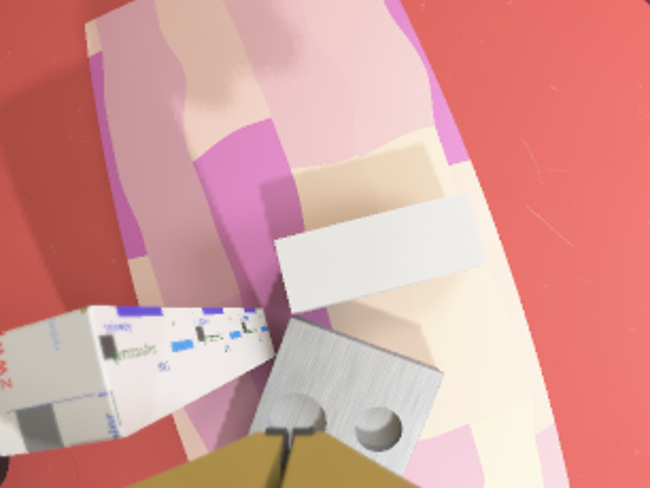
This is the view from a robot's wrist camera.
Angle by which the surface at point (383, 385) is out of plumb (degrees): 90
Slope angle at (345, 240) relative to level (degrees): 0
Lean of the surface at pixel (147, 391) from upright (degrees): 0
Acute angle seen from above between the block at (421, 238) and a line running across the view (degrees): 14
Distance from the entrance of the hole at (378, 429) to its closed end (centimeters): 1.3
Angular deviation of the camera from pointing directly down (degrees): 9
